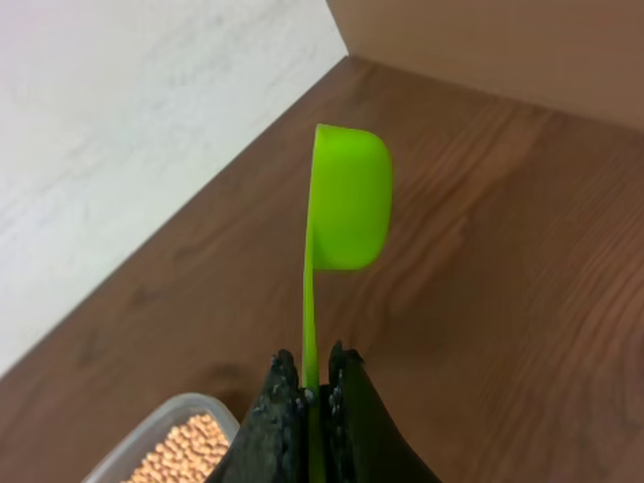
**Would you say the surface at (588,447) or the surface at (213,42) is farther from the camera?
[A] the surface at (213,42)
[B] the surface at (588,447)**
[A] the surface at (213,42)

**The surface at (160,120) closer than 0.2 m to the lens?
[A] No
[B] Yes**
[A] No

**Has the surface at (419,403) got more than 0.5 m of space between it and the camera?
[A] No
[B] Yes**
[A] No

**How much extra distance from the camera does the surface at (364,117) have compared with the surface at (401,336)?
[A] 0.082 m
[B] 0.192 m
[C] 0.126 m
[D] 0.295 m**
[B] 0.192 m

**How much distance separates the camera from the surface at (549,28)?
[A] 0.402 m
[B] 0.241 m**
[A] 0.402 m

